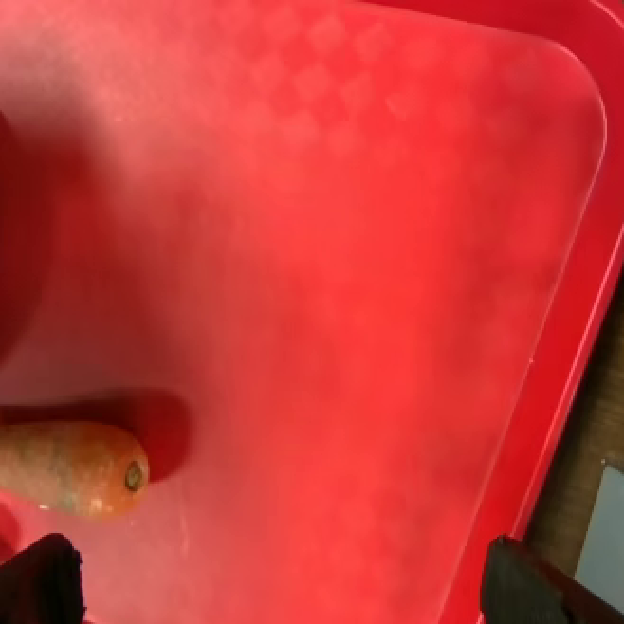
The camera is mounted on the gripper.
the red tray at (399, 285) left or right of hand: right
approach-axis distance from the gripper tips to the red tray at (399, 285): 14.1 centimetres
